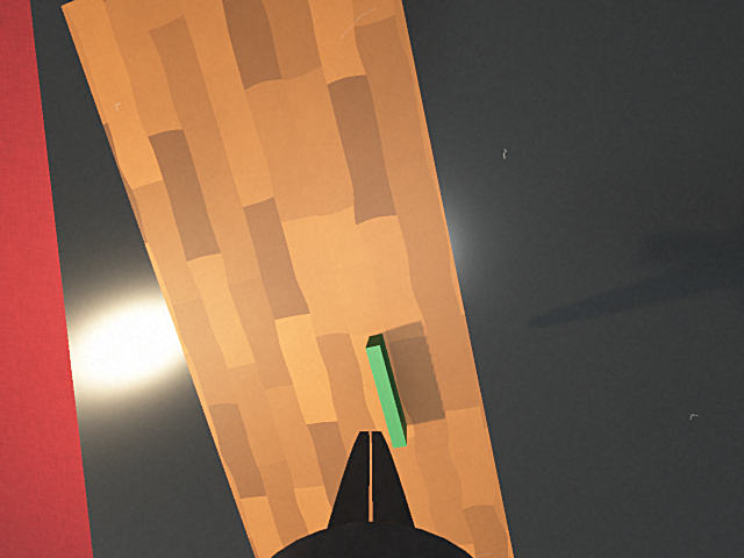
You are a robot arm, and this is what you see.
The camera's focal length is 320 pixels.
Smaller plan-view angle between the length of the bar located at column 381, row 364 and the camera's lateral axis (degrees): 75°
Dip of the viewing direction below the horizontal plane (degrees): 78°
